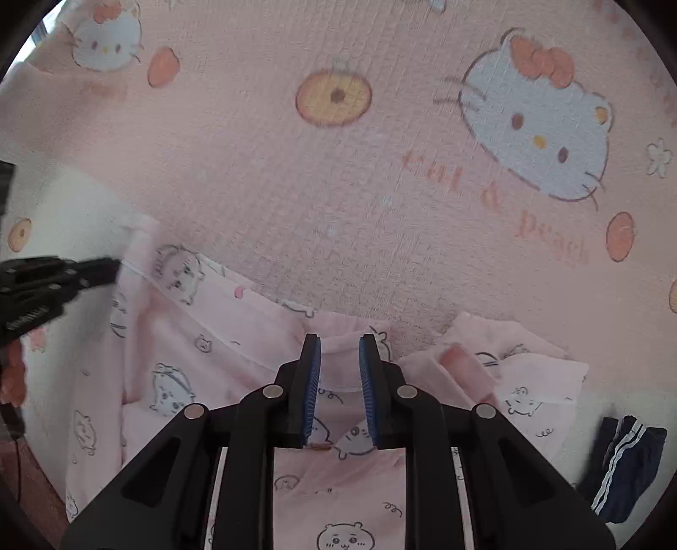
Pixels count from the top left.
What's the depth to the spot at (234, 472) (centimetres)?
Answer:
Its depth is about 4.3 cm.
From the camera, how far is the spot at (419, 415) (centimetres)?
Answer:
Estimated at 6.2 cm.
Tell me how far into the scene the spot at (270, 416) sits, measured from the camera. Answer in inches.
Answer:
The camera is 2.6 in from the spot at (270, 416).
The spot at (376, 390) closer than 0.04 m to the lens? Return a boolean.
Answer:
False
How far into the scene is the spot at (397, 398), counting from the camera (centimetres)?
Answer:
Maybe 7.0 cm.
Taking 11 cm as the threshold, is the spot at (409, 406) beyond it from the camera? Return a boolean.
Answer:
False
